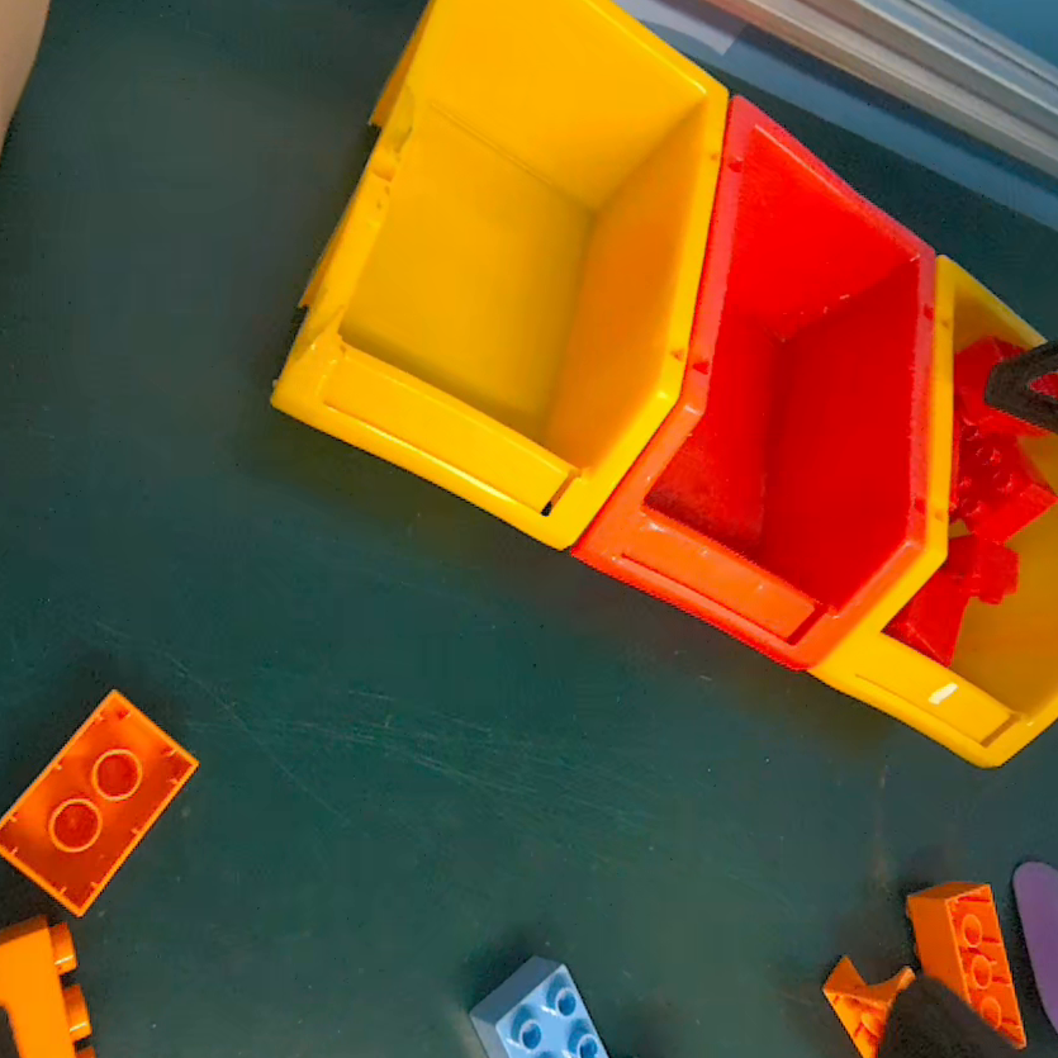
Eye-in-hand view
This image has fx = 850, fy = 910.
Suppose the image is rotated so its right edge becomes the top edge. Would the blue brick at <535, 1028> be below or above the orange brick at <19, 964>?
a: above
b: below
a
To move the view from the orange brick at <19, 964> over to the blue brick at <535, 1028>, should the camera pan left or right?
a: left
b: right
b
